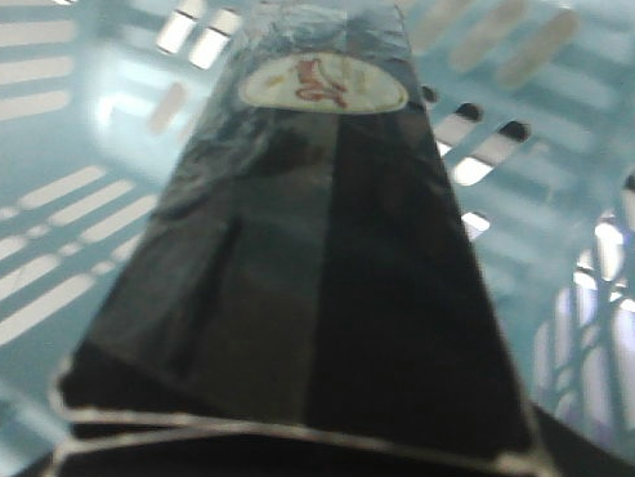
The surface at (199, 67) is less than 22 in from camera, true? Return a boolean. True
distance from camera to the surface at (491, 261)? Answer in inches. 10.7 in.
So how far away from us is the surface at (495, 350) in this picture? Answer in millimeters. 68 mm.
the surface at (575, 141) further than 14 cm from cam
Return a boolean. True
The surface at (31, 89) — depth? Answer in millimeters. 282 mm.
